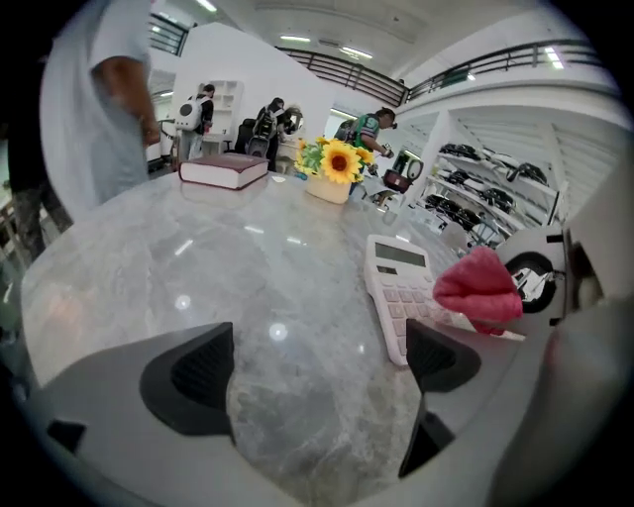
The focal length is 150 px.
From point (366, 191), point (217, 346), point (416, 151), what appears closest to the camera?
point (217, 346)

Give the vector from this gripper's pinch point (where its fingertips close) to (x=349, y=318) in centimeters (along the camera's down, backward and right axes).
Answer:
(1.1, -2.4, 1.9)

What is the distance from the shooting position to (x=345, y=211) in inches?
14.55

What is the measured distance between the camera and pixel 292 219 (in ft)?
0.826

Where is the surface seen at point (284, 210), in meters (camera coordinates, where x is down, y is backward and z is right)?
(-0.078, -0.270, -0.067)

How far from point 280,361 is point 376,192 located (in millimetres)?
1922

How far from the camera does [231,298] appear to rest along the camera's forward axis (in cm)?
11.2

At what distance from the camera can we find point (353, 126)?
1268mm

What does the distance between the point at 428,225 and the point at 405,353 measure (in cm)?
271.1

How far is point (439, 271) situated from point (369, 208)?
289 mm

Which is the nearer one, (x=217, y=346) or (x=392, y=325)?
(x=217, y=346)

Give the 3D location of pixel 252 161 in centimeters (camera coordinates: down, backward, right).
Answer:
(-23.8, -33.9, -18.1)

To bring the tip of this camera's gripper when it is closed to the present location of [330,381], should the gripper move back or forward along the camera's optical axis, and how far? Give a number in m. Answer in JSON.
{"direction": "back", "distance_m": 0.023}

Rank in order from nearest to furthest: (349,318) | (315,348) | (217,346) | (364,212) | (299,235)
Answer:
(217,346) < (315,348) < (349,318) < (299,235) < (364,212)

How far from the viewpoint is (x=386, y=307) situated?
0.134 m

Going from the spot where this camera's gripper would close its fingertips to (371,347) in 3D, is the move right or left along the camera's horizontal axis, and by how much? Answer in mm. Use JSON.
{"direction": "right", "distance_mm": 38}

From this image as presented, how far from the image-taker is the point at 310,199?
36.2 cm

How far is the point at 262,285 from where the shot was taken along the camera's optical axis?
0.133 m

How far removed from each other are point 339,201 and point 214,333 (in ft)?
1.282

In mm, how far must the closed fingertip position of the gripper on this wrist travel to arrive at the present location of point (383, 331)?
56

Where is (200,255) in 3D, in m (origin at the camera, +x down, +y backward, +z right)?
(0.005, -0.132, -0.126)

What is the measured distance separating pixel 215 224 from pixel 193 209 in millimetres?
62

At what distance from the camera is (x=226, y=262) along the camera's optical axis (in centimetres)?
13.8

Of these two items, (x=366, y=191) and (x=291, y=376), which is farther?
(x=366, y=191)

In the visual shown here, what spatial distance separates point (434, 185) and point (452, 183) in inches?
21.79

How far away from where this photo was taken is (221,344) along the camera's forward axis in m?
0.079
